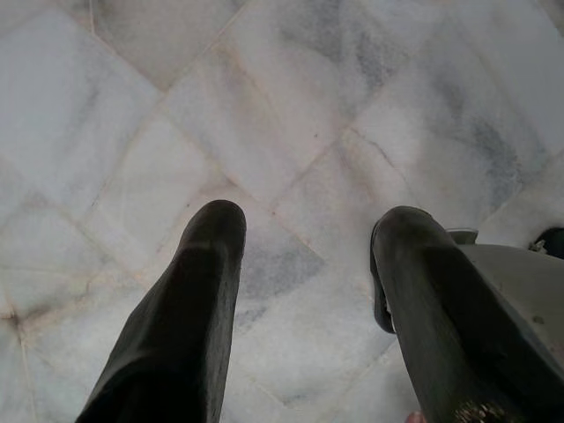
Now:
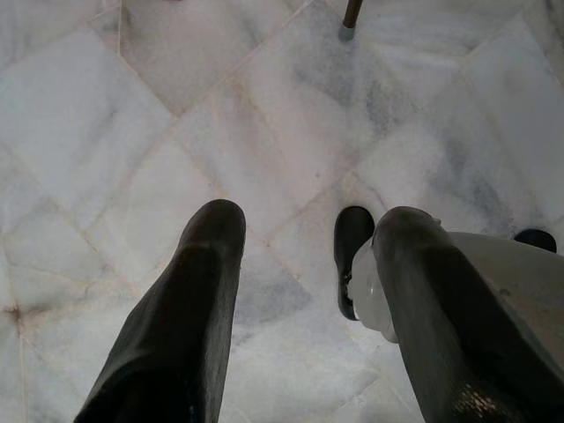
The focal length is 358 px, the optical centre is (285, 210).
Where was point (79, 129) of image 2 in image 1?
[61, 116]
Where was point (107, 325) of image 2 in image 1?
[113, 319]
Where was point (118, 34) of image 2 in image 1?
[90, 12]
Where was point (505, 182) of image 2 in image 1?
[504, 121]
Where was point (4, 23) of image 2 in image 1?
out of view
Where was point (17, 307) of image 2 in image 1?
[14, 313]
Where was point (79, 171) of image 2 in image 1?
[66, 160]
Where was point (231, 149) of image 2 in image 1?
[224, 118]
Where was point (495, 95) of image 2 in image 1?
[485, 34]
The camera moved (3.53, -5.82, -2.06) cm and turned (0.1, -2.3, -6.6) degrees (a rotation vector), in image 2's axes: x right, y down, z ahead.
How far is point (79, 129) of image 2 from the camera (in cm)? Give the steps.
Same point in image 1: (61, 116)
Lens distortion: small
Without the rotation = (61, 116) rotated by (-0.1, 2.3, 6.6) degrees = (92, 95)
Shift in y = 95 - 129 = -34 px
Pixels from centre = 95 - 210 = -115 px
Depth = (focal length × move down - pixels from centre × move ahead) / shift = (358 × (-5.82) - (-115) × (-2.06)) / (-34) = (-2083.56 - 236.9) / (-34) = -2320.46 / (-34) = 68.2 cm
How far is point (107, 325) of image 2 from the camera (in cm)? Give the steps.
Same point in image 1: (113, 319)
Lens distortion: small
Without the rotation = (113, 319) rotated by (-0.1, 2.3, 6.6) degrees = (119, 298)
Shift in y = 298 - 325 = -27 px
Pixels from centre = 298 - 210 = 88 px
Depth = (focal length × move down - pixels from centre × move ahead) / shift = (358 × (-5.82) - 88 × (-2.06)) / (-27) = (-2083.56 - (-181.28)) / (-27) = -1902.28 / (-27) = 70.5 cm
